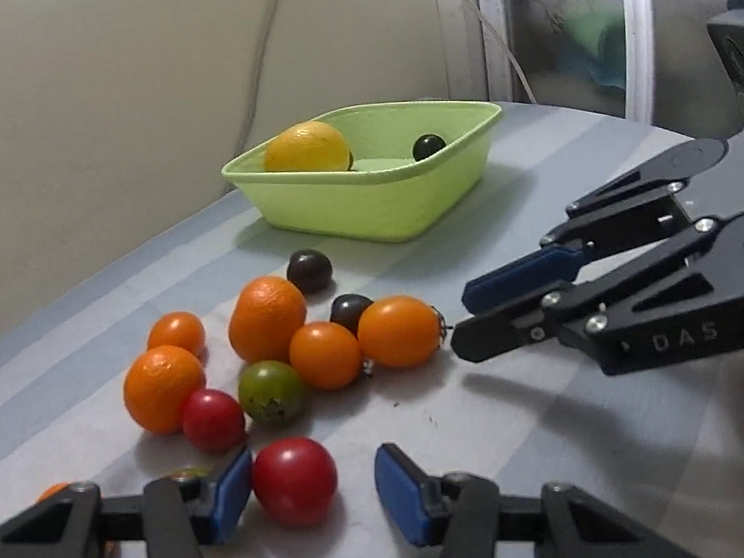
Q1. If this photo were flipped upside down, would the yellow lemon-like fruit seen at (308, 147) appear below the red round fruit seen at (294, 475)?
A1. yes

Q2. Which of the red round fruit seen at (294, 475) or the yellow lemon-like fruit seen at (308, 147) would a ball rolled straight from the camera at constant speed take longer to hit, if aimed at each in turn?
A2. the yellow lemon-like fruit

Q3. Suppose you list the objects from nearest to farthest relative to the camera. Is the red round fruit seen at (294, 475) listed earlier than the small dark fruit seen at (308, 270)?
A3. yes

